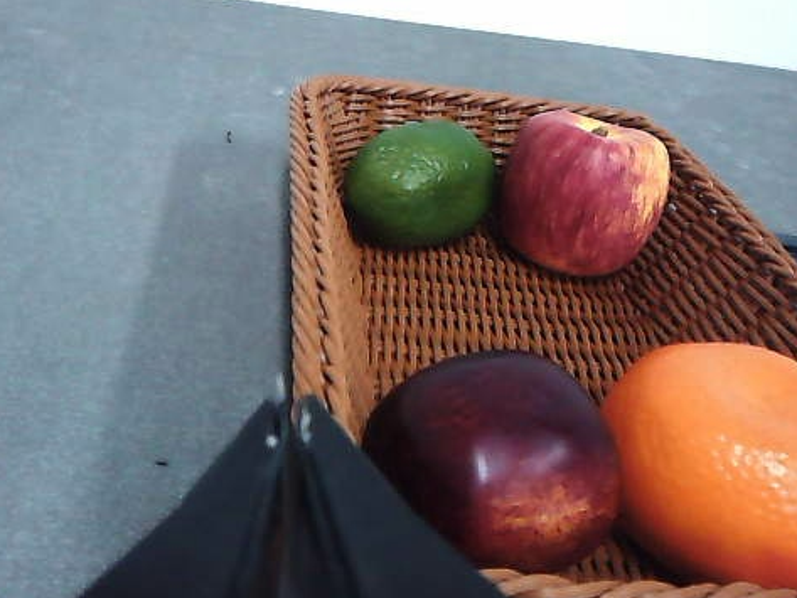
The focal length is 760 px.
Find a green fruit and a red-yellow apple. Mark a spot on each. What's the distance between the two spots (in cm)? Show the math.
Green fruit: pixel (420, 179), depth ~ 33.5 cm
Red-yellow apple: pixel (585, 182), depth ~ 32.8 cm
Gap in the image plane ~ 6.9 cm
Depth gap = 33.5 - 32.8 = 0.7 cm
Straight-line distance = sqrt(gap in the image plane**2 + depth gap**2) = sqrt(6.9**2 + 0.7**2) = 6.9 cm
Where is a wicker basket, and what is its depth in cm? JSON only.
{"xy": [374, 312], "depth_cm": 32.3}
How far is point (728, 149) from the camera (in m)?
0.562
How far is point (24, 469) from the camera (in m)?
0.250
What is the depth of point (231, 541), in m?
0.083
